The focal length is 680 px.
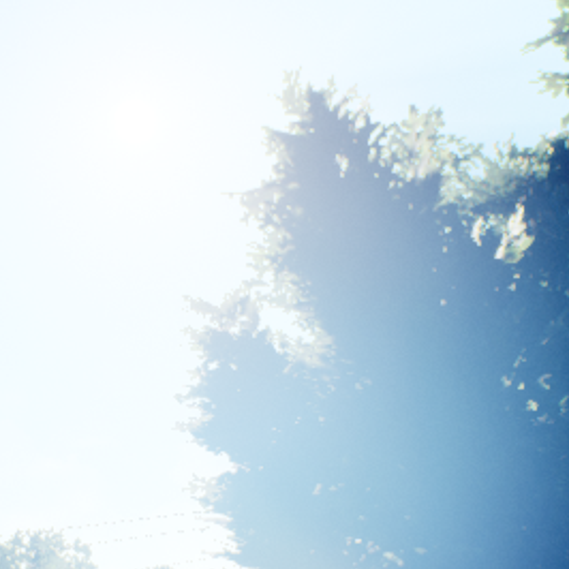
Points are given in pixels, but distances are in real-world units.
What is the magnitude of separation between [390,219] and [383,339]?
6.43 feet

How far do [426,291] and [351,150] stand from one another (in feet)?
12.0

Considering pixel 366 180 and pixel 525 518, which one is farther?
pixel 366 180

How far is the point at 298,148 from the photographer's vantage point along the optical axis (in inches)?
545

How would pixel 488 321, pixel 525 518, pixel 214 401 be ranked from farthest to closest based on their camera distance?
pixel 214 401, pixel 488 321, pixel 525 518

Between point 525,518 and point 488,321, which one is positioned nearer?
point 525,518

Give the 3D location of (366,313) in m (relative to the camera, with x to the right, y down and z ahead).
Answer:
(1.16, 0.54, 10.78)

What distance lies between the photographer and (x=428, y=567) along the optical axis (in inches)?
392

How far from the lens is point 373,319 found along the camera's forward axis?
35.8 feet

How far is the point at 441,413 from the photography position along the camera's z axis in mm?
9872

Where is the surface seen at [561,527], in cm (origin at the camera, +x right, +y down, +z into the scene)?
(388, 356, 1014)

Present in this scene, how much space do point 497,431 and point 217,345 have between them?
22.9ft

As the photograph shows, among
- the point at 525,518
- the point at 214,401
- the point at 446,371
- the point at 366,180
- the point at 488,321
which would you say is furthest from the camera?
the point at 214,401

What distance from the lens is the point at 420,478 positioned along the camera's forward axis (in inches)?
400

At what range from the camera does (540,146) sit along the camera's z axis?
108 feet

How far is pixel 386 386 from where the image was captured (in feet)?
35.8

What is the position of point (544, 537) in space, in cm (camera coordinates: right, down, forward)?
(352, 358, 972)

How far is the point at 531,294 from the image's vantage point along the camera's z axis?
3021 centimetres

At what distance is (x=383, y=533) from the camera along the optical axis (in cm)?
1096

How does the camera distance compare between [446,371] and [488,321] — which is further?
[488,321]

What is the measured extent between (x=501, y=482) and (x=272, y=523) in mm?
5670

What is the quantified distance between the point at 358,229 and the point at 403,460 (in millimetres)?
4050

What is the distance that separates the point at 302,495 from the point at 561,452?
4.95 meters
